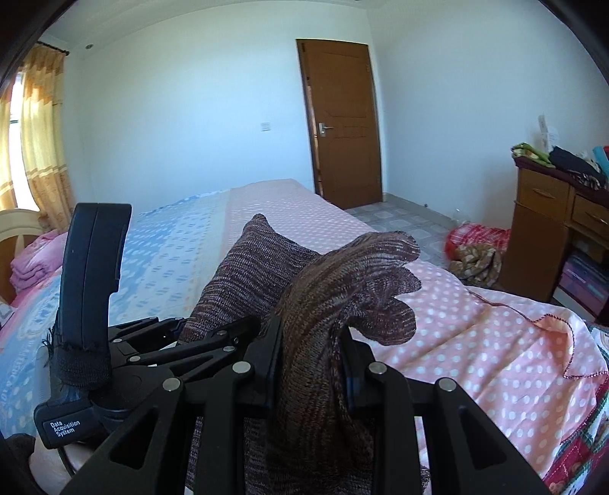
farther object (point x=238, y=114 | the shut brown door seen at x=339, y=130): The shut brown door seen at x=339, y=130.
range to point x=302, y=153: 2.28 metres.
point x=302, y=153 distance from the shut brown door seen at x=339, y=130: 0.49 metres.
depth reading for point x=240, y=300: 0.15 metres.
